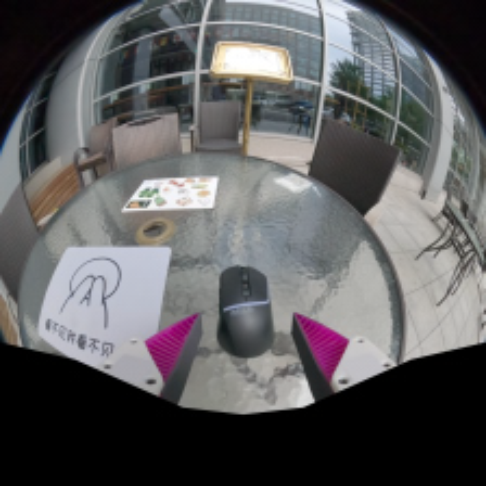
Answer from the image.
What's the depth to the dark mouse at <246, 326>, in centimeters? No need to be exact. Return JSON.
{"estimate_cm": 18}

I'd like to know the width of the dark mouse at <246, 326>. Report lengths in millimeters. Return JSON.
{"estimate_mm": 52}

